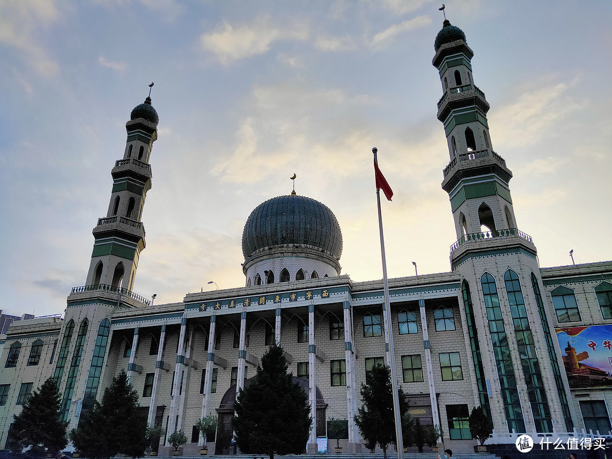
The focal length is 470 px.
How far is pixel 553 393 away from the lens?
30.6 metres

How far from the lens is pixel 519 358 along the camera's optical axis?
32219 mm

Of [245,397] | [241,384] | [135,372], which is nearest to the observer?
[245,397]

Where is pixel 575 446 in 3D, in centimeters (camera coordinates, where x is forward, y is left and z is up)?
(2792, -1597, -1285)

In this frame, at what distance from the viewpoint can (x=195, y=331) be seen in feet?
151

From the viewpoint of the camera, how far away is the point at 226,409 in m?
41.1

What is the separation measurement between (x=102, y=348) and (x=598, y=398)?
41725mm

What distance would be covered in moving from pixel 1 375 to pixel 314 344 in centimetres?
3540

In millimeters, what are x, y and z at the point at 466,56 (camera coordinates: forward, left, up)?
(46688, -15921, 17157)

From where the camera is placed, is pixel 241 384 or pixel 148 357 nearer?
pixel 241 384

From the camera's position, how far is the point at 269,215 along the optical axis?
167ft

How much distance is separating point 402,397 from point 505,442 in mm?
9762

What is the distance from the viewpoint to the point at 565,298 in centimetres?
3597

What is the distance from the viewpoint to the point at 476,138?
41625mm

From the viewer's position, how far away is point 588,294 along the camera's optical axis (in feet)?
116

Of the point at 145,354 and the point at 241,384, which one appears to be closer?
the point at 241,384

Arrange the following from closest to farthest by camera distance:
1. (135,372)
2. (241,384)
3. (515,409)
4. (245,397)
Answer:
(245,397)
(515,409)
(241,384)
(135,372)

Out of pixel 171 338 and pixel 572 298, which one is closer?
pixel 572 298

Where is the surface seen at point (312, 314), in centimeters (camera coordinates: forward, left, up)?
(3906, -54, -702)

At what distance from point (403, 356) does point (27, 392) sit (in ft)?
124

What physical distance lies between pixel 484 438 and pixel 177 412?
2477 cm

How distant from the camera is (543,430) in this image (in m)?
29.7

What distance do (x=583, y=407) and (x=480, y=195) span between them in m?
17.0
